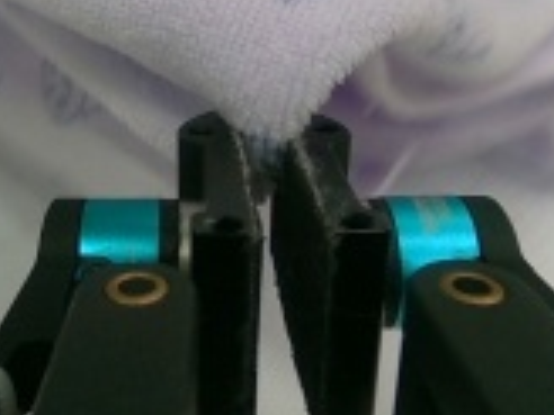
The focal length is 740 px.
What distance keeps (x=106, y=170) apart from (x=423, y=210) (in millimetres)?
170

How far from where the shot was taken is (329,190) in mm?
86

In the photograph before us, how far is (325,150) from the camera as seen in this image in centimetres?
9.4

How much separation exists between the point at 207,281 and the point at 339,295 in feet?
0.046

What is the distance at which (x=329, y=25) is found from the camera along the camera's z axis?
10.7 centimetres

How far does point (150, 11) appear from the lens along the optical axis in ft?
0.377

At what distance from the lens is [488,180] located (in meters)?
0.245

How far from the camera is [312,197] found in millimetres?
86

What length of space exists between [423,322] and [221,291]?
0.021 metres

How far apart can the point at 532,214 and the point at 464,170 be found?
0.024 m

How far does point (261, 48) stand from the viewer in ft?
0.350

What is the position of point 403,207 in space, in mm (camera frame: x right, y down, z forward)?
(14, 0, 89)

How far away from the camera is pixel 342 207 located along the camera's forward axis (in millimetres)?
83

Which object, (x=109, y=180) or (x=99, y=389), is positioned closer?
(x=99, y=389)

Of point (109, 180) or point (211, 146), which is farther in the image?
point (109, 180)

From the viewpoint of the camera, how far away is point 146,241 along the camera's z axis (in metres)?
0.084

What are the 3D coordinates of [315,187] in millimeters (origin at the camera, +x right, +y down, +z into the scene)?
(4, -2, 87)

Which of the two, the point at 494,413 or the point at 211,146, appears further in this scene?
the point at 211,146

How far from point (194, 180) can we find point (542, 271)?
0.158 meters

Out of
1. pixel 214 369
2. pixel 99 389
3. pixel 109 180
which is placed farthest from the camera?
pixel 109 180

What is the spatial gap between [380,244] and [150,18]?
5.8 cm

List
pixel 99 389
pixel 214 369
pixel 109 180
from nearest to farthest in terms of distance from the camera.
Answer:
pixel 99 389
pixel 214 369
pixel 109 180

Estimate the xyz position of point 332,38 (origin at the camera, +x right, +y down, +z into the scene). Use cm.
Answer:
(0.8, -2.4, 10.6)
